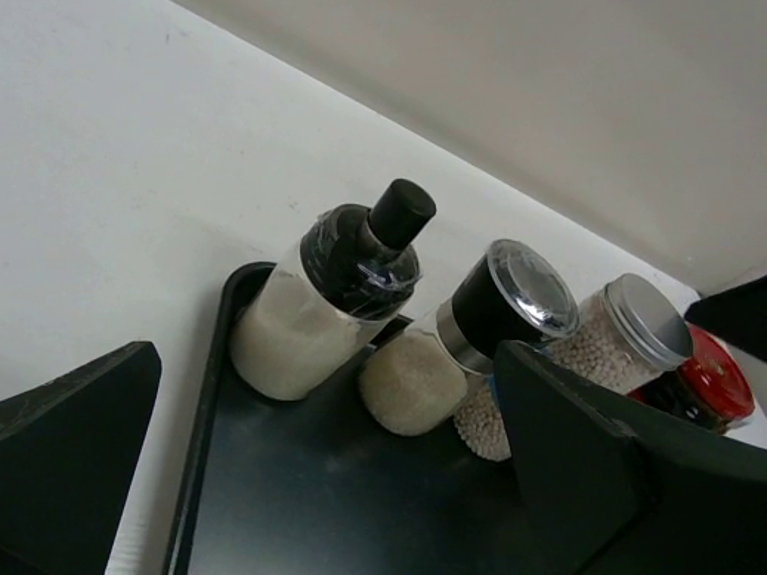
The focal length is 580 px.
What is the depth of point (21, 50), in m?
0.39
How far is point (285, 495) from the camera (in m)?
0.30
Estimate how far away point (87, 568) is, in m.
0.11
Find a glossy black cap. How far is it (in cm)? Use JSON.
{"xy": [404, 209], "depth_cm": 25.4}
